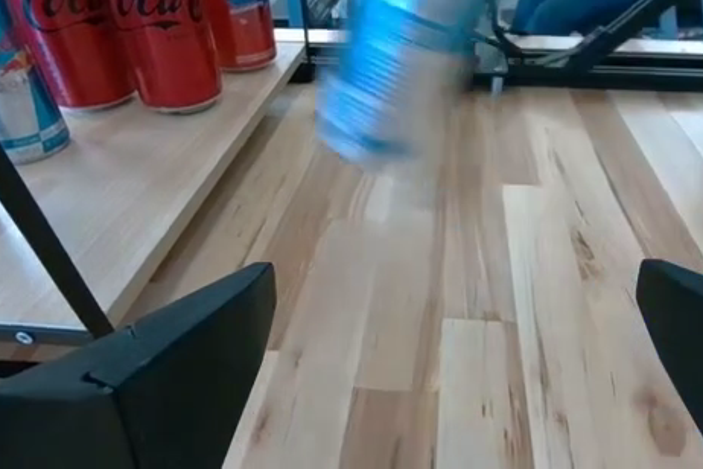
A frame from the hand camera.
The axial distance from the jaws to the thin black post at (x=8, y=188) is 6.4 centimetres.
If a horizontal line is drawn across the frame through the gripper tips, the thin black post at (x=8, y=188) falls above it.
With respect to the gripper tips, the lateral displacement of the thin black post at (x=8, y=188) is 15.3 centimetres left.
